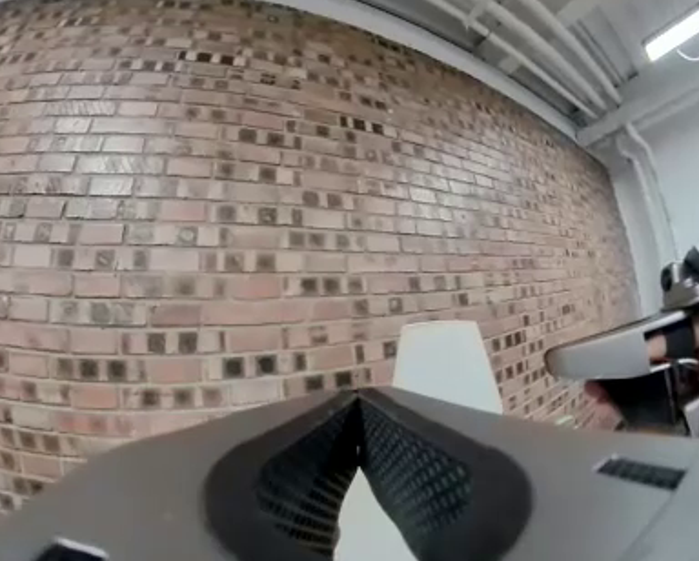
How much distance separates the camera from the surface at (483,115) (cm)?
I'd say 112.6cm.
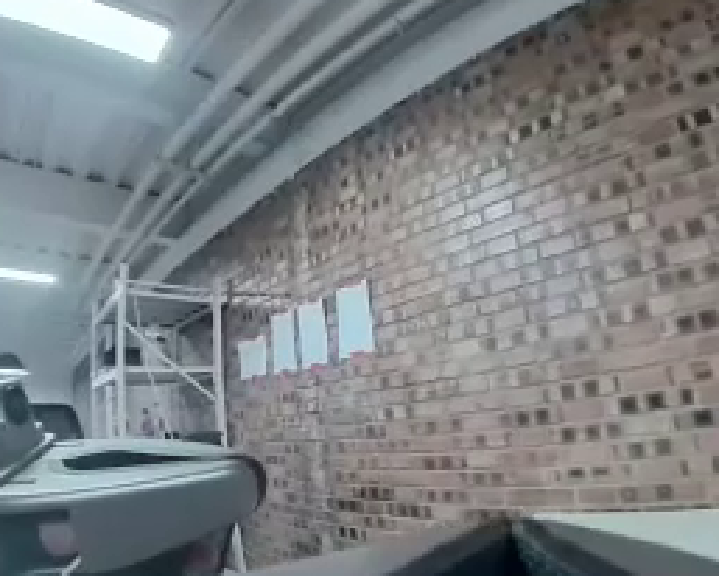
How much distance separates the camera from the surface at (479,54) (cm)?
I'd say 139.0cm.
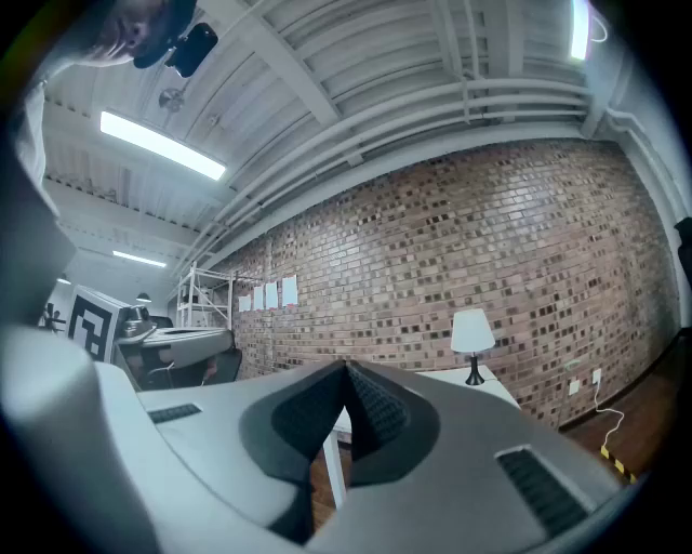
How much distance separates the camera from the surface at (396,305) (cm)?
I'd say 105.6cm.
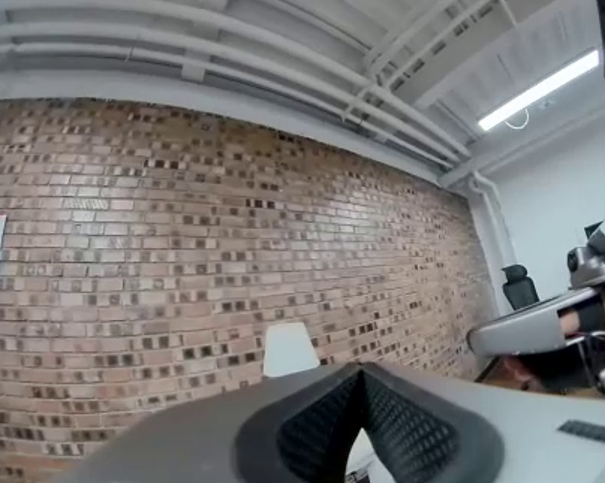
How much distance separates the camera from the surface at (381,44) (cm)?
I'd say 122.9cm.
